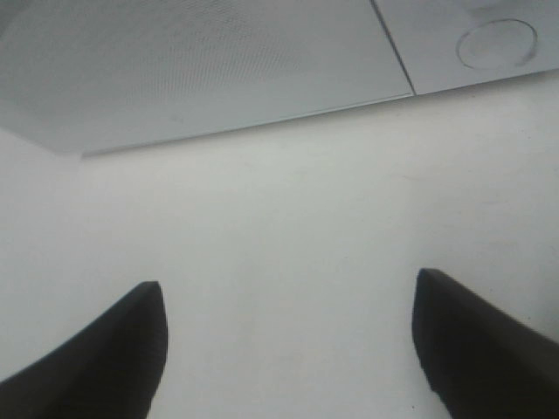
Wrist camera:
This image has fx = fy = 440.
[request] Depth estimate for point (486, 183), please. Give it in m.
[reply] 0.235m
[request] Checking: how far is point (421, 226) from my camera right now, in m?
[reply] 0.238m
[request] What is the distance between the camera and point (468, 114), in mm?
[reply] 258mm
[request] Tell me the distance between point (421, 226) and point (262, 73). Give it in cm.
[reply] 12.6cm
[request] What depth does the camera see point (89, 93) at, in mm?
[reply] 298mm
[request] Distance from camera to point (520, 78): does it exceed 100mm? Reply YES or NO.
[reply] YES
